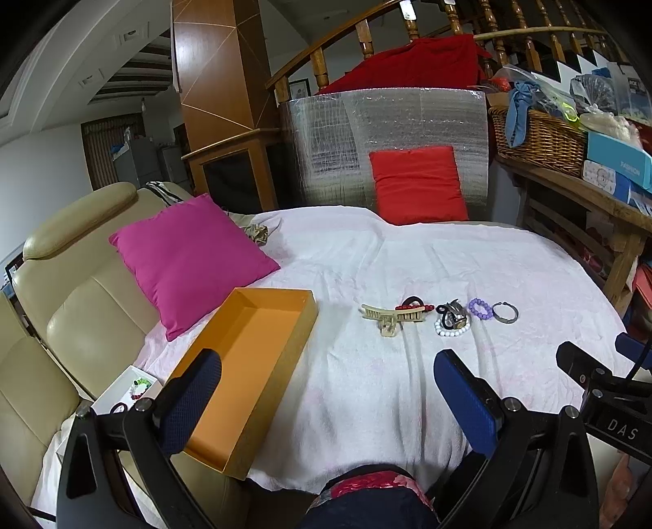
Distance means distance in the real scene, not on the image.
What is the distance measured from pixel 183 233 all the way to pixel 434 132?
1.140 meters

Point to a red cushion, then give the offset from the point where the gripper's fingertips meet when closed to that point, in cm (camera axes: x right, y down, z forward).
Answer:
[418,185], offset (40.2, -44.4, 85.1)

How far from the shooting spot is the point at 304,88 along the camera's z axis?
354.0 centimetres

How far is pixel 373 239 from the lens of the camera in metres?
0.787

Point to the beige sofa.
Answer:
(73, 309)

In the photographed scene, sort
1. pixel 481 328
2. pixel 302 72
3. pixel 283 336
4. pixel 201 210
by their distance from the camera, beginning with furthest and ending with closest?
pixel 302 72 → pixel 201 210 → pixel 283 336 → pixel 481 328

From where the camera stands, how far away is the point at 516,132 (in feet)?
1.882

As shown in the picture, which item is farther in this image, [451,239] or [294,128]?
[294,128]

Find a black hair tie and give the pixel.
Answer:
[411,298]

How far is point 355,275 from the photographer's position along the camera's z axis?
2.130 feet

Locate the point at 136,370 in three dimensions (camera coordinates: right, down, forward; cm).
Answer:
(-44.6, 21.4, 43.7)

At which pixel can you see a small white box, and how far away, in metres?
(126, 391), 0.406 metres

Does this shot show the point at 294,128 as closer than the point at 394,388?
No

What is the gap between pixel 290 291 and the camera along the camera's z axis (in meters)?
0.515

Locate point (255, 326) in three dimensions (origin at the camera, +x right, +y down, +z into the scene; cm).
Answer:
(-15.4, 10.4, 52.9)

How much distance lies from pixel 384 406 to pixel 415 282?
320mm

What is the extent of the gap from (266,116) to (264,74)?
0.946ft

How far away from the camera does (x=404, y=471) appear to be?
0.261 meters

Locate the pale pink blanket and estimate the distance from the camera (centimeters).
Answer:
(408,252), 70.6 centimeters

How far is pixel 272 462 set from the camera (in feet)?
1.006

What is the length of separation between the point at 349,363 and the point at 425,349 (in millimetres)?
137

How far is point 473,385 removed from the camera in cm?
7.7

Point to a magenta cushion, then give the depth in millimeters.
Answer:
(192, 261), 593 millimeters
